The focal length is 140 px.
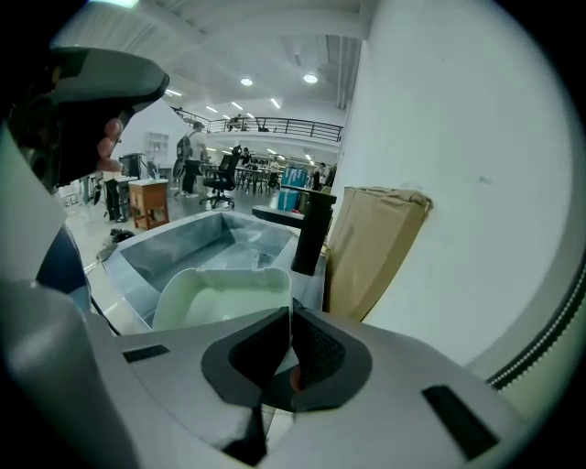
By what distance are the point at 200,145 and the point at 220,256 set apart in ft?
11.206

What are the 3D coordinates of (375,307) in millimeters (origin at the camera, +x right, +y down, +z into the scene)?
(89, 77, 124)

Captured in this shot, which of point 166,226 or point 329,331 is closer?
point 329,331

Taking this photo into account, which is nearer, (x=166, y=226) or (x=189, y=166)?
(x=166, y=226)

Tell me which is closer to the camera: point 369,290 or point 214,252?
point 369,290

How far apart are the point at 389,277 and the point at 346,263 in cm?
12.8

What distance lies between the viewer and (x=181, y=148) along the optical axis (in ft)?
6.955

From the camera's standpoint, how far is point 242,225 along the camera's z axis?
552 millimetres

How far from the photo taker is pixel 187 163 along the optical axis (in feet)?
7.775

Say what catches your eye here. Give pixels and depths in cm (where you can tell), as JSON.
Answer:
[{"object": "soap dish", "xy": [223, 291]}, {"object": "black faucet", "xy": [309, 229], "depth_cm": 25.8}]

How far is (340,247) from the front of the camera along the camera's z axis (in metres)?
0.341

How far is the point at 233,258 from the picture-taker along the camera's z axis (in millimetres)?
487

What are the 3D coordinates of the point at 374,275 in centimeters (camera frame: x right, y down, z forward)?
(8.3, 4.1, 12.5)

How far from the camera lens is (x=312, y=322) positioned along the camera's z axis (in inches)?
3.09

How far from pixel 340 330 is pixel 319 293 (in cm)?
19.7

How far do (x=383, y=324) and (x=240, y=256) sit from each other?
0.496 m

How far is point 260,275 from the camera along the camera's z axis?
0.467 feet

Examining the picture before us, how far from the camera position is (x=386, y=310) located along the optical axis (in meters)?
0.105
